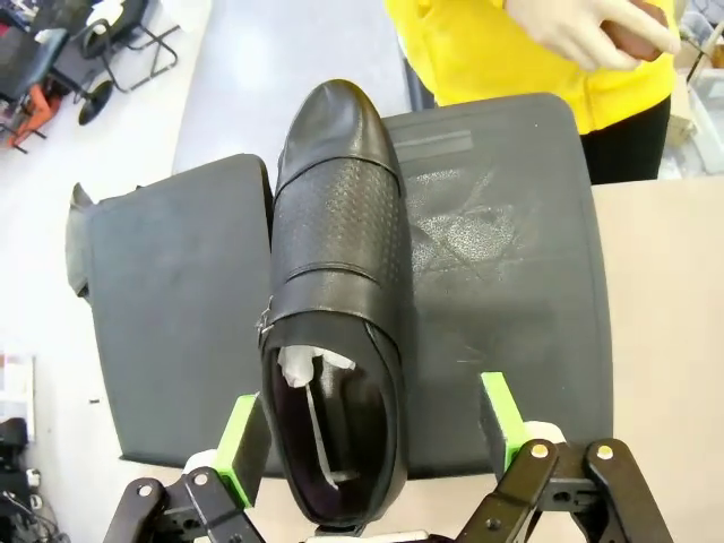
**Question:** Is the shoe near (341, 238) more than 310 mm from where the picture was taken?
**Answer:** No

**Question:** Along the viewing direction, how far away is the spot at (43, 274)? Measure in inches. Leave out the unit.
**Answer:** 77.9

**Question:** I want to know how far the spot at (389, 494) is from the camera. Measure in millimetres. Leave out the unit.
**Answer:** 199

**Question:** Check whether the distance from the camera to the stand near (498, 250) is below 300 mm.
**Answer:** Yes

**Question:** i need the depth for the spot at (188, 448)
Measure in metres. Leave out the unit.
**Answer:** 0.318

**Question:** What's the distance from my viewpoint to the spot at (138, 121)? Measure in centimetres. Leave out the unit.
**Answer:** 199.3

